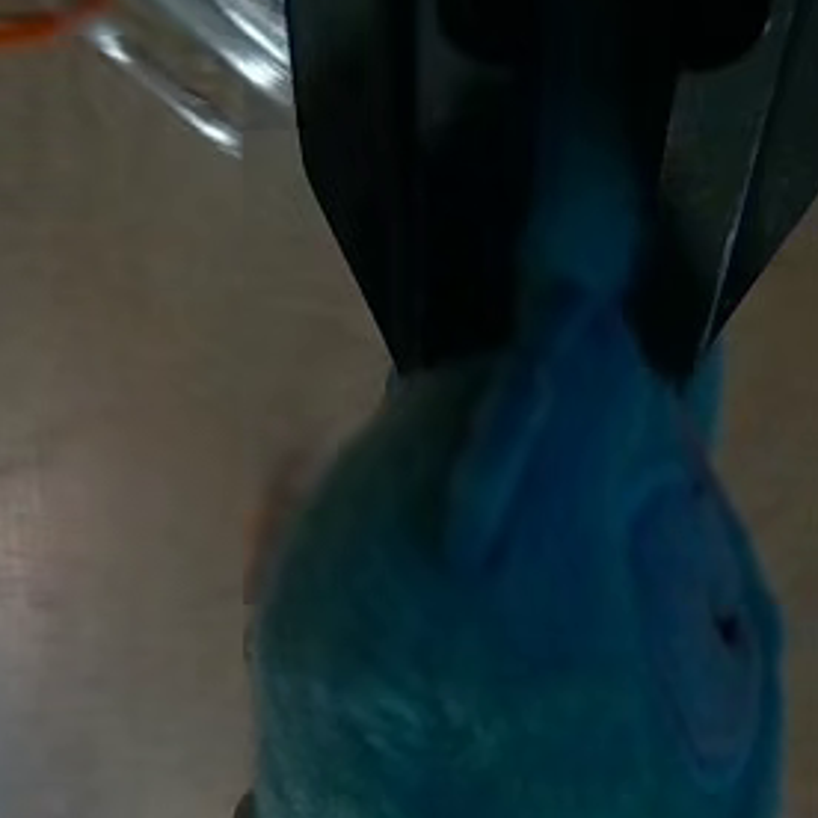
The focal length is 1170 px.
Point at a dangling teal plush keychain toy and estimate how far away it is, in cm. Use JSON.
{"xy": [508, 816], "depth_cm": 7.1}
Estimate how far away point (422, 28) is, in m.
0.066
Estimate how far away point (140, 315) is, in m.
0.217
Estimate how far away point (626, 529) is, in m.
0.073
